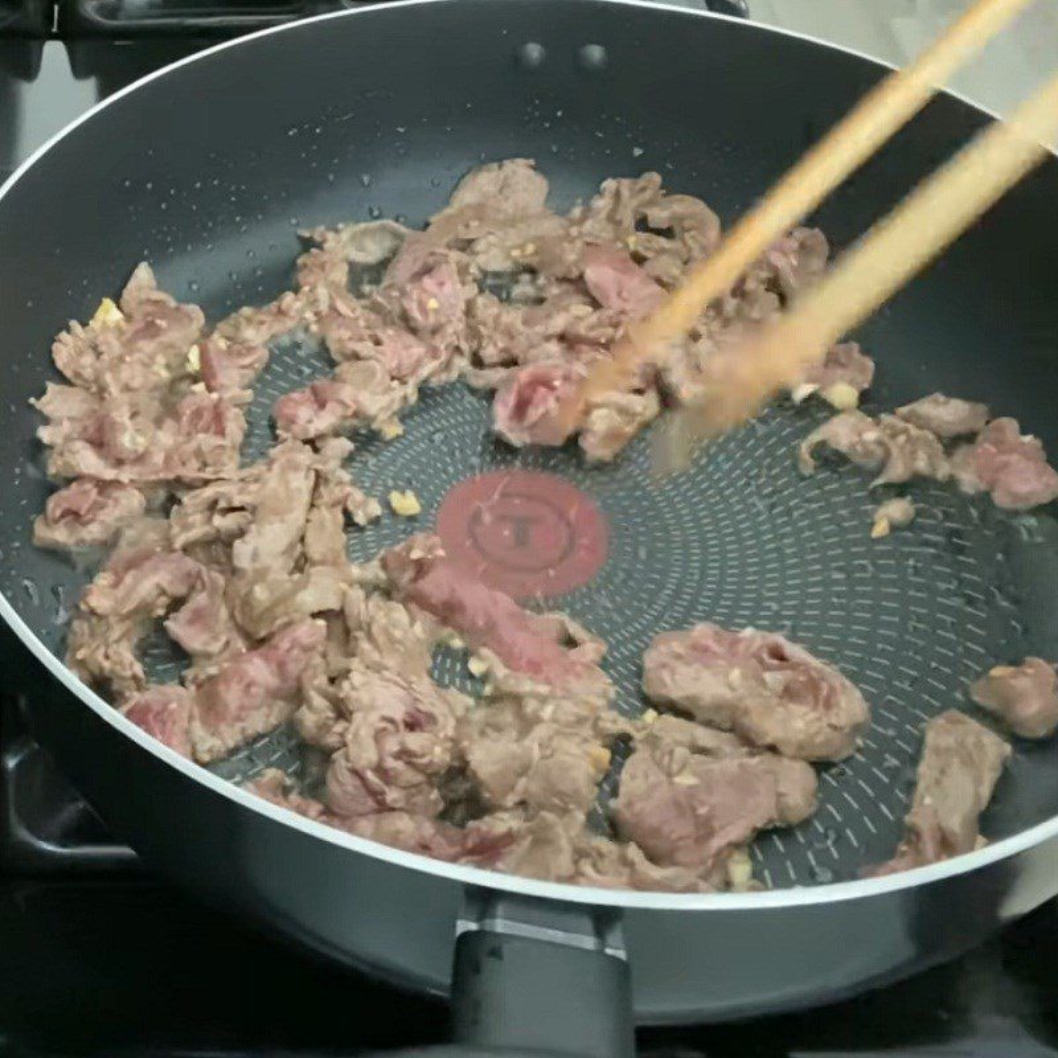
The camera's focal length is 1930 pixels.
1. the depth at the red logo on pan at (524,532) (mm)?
The red logo on pan at (524,532) sits about 542 millimetres away.
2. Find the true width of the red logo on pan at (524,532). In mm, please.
I'd put it at 49 millimetres.
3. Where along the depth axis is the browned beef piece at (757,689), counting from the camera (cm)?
The camera is 49.6 centimetres from the browned beef piece at (757,689).
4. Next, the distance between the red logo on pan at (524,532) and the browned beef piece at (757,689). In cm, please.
I get 8.6 centimetres.
